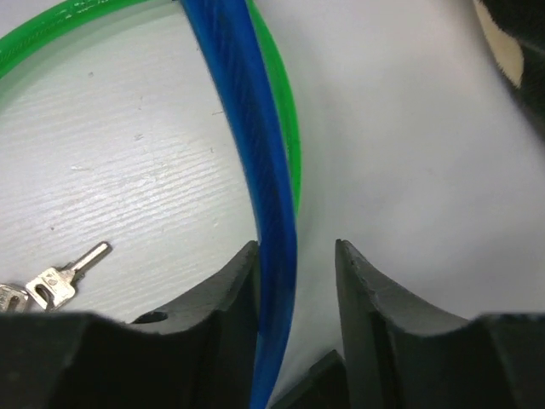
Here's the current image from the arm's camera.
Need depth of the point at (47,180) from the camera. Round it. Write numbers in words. Twenty centimetres
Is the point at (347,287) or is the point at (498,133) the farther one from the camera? The point at (498,133)
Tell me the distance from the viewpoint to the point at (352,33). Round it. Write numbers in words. Twenty-one centimetres
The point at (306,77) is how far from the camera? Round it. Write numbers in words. Twenty-one centimetres
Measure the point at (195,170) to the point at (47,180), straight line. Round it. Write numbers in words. Seven centimetres
